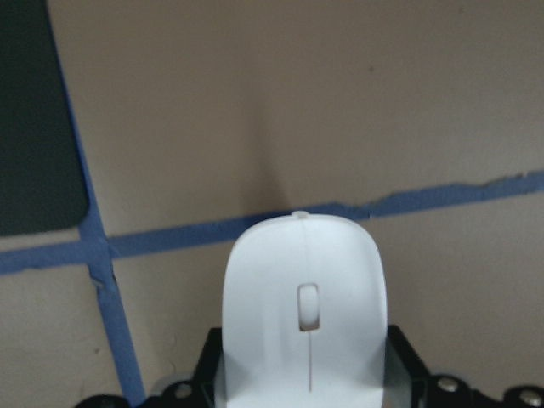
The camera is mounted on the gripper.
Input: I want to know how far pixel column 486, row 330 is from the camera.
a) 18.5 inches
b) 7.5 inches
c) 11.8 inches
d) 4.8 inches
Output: b)
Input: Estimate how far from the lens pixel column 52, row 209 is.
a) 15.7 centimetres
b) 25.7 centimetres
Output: a)
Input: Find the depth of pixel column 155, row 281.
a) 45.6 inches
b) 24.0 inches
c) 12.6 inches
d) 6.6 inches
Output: d)
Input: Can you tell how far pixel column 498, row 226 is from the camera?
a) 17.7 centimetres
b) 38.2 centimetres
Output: a)
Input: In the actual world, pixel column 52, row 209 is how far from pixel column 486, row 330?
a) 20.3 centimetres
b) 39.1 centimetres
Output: a)
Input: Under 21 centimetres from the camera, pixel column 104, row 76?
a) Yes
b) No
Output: a)
